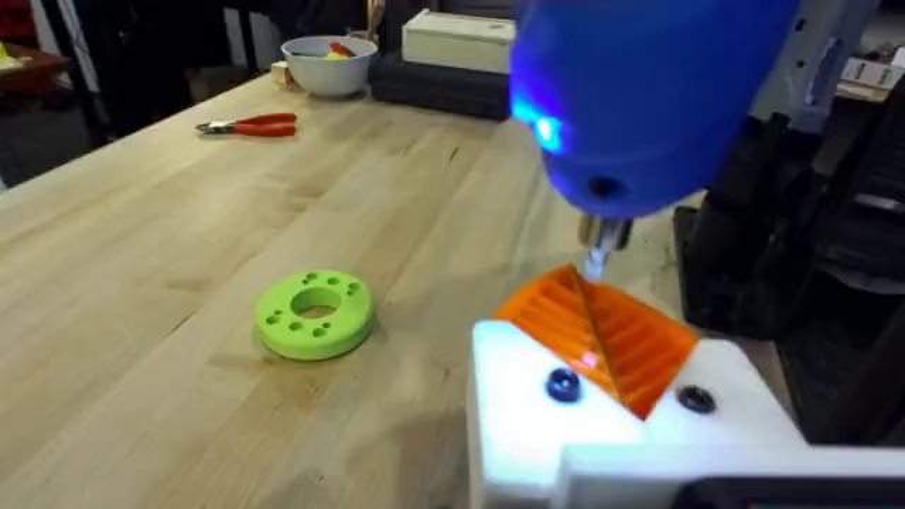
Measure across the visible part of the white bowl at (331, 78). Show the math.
True size: about 12.2 cm
Edges: (289, 65), (368, 65)
Size in pixels = 368 - 289 = 79 px
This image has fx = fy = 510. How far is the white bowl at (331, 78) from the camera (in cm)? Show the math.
Distance from the camera = focal length * true size / size in pixels = 510 * 12.2 / 79 = 78.8 cm
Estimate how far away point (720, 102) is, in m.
0.081
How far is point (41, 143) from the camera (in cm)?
272.3
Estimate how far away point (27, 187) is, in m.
0.564
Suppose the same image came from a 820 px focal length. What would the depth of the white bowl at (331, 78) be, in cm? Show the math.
Distance from the camera = focal length * true size / size in pixels = 820 * 12.2 / 79 = 126.6 cm
